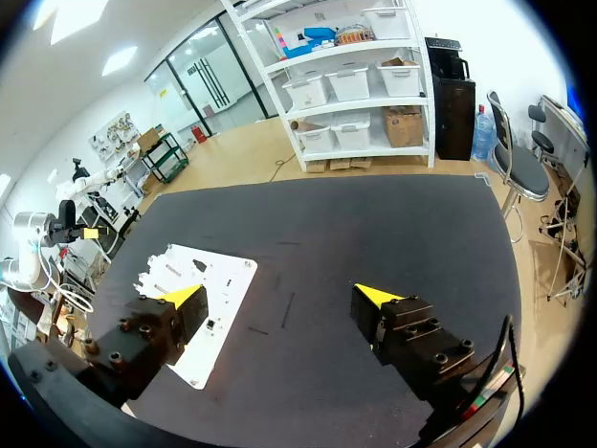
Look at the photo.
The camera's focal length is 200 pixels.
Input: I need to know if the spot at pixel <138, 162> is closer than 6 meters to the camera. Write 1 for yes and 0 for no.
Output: 1
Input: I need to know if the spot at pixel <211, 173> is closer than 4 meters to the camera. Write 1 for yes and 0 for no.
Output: 1
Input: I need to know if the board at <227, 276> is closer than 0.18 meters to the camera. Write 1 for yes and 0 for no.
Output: 0
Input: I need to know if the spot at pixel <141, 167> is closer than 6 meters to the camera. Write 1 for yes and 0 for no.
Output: 1
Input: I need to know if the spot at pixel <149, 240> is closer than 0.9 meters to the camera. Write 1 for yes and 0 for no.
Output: 1
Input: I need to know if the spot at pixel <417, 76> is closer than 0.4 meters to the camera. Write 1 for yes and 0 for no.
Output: 0
